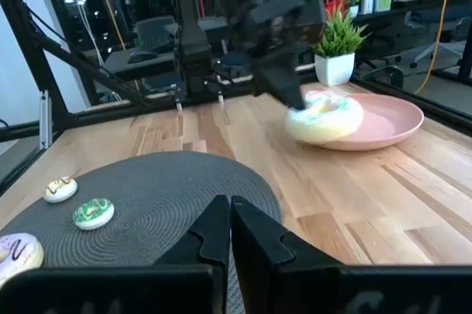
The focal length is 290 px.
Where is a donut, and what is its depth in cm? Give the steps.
Location: (93, 214)
Opposite edges: (75, 223), (112, 205)
Size in the image = sqrt((112 - 75)^2 + (223 - 205)^2) = 41 px
Real size ≈ 5.0 cm
Distance from the camera = focal length * real size / size in the image = 290 * 5.0 / 41 = 35.4 cm
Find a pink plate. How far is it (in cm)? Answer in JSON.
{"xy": [393, 117], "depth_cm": 46.0}
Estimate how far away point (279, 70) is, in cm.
34.8
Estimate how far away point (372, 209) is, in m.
0.305
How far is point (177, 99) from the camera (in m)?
0.733
